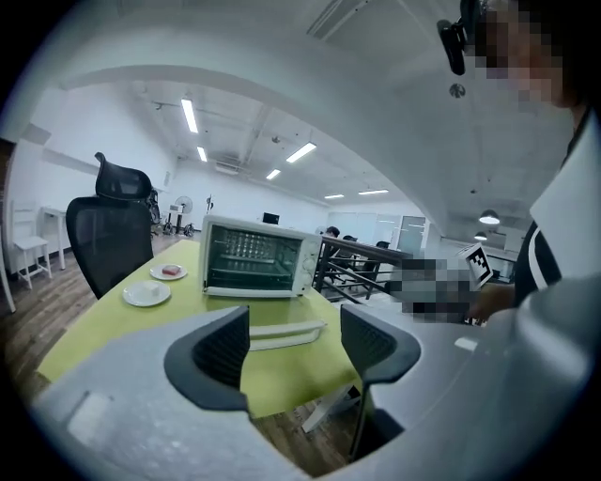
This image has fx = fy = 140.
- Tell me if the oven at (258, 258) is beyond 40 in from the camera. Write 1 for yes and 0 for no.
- 0
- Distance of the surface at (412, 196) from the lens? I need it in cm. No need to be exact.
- I'd say 239 cm.
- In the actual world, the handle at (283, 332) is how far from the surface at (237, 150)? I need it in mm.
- I'd say 5744 mm.
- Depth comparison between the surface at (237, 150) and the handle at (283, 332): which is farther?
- It would be the surface at (237, 150).
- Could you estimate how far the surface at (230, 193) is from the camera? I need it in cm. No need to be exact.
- 539 cm.
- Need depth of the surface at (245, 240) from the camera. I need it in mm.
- Approximately 670 mm.
